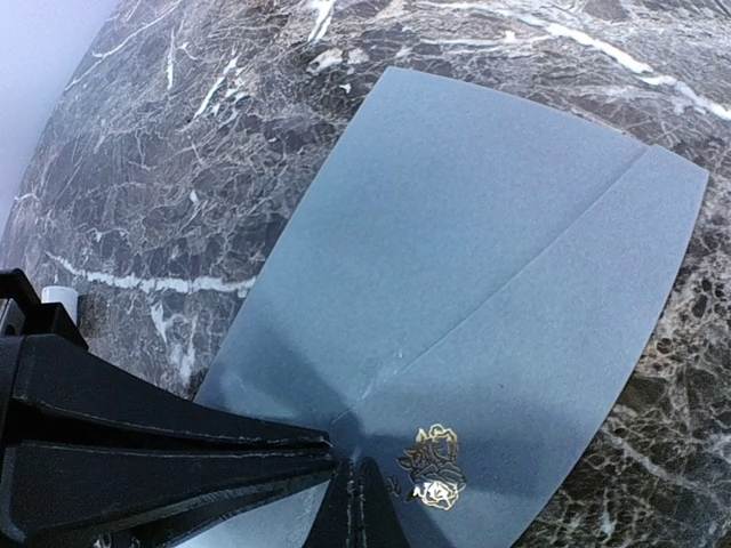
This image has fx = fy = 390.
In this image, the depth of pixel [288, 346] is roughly 11.9 cm.
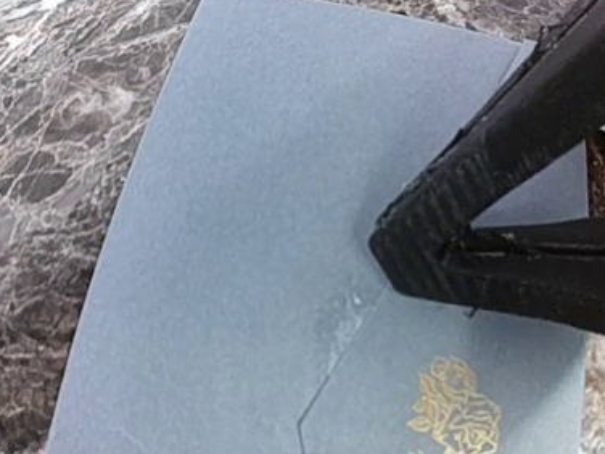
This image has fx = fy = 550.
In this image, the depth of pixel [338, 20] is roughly 14.4 cm.
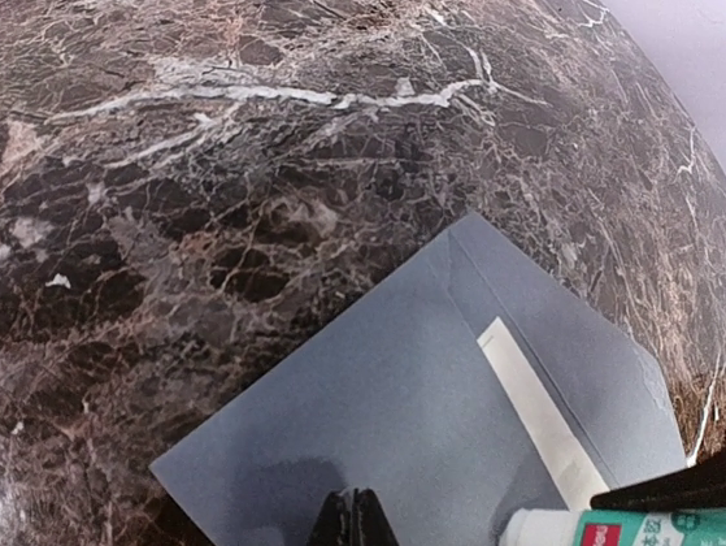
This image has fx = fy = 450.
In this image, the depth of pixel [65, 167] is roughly 9.7 cm.
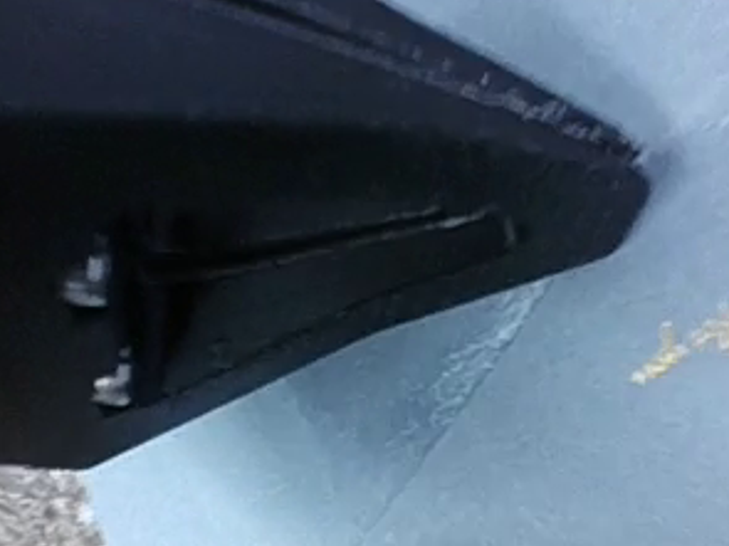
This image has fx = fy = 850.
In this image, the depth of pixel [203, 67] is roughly 6.5 cm.
